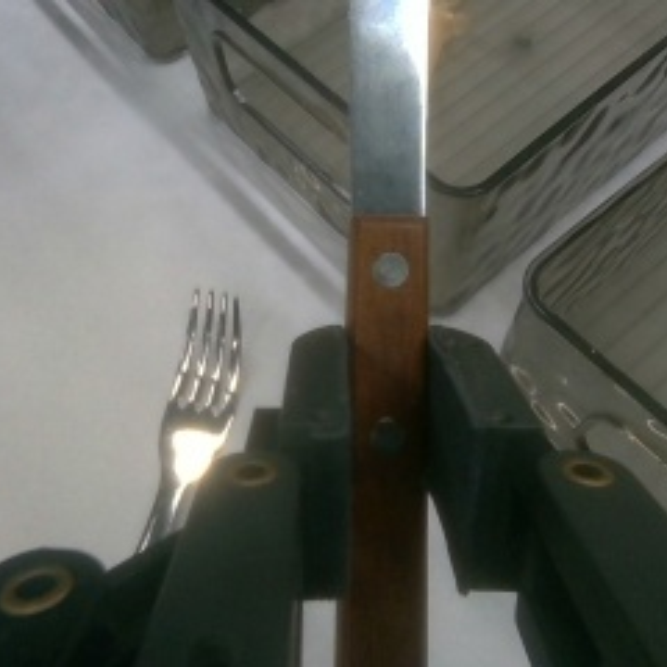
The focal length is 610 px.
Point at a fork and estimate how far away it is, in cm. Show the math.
Location: (204, 390)
Endpoints: (166, 418), (225, 432)
Size in the image = sqrt((225 - 166)**2 + (432 - 418)**2) = 61 px
Real size ~ 2.2 cm
Distance = focal length * real size / size in the image = 610 * 2.2 / 61 = 22.0 cm
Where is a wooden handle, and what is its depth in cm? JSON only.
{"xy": [384, 604], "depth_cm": 8.5}
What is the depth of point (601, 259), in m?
0.187
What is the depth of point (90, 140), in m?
0.272
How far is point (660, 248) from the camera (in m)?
0.228
